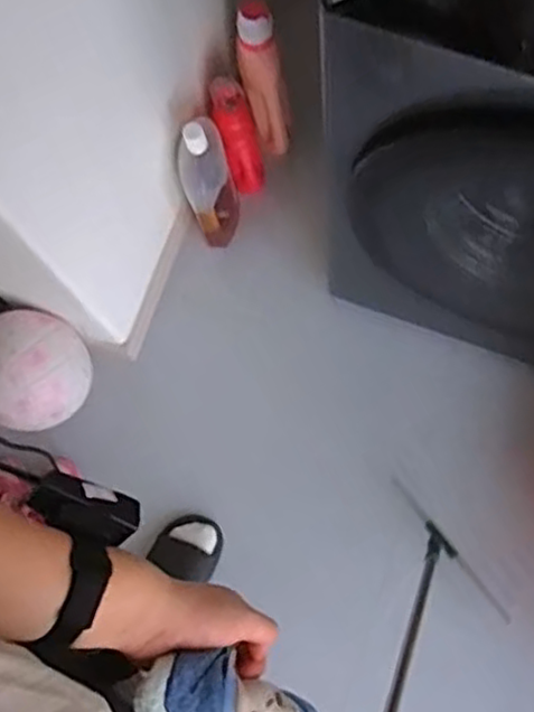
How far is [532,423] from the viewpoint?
4.727 ft

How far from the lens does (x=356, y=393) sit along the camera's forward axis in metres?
1.457

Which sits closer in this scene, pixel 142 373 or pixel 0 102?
pixel 0 102

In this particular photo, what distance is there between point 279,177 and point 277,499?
2.039 ft

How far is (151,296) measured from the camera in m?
1.379

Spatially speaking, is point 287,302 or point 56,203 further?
point 287,302

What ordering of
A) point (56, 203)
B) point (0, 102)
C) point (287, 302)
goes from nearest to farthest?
point (0, 102), point (56, 203), point (287, 302)

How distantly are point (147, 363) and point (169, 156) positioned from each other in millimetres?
436

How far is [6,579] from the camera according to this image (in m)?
0.423

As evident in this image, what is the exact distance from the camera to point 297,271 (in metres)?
1.437

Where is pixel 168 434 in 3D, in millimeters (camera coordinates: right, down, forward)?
(-197, 166, 1532)

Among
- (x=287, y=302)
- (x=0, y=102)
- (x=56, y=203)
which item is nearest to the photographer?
(x=0, y=102)

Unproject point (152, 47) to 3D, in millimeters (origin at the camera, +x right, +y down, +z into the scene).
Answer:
(-152, -414, 1096)

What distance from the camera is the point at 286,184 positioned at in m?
1.436

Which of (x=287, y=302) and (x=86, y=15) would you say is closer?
(x=86, y=15)

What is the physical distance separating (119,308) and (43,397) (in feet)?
0.659

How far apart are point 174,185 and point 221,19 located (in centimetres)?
26.8

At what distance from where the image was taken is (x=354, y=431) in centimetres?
146.2

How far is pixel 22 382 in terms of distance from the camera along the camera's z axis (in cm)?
127.3

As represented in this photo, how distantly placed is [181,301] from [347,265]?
0.330 m

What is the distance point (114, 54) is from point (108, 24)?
0.134 ft

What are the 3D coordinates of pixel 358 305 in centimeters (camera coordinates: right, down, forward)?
(17.6, -9.0, 142.7)

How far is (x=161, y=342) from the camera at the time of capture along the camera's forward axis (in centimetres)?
151.7
